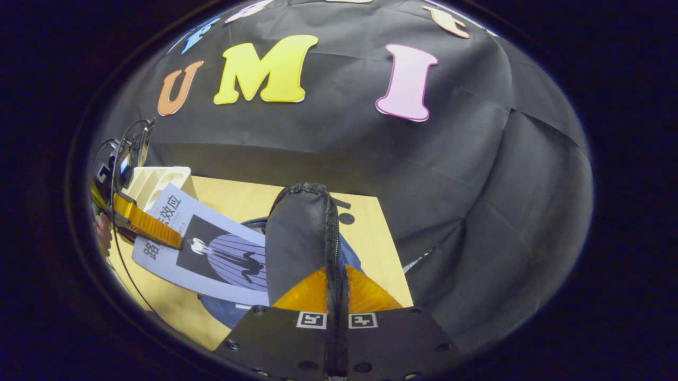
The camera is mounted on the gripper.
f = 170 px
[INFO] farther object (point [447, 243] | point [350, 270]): point [447, 243]
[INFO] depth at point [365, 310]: 3.1 inches
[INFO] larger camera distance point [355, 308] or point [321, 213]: point [321, 213]
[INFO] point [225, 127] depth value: 18.7 inches
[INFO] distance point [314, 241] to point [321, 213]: 1.1 inches
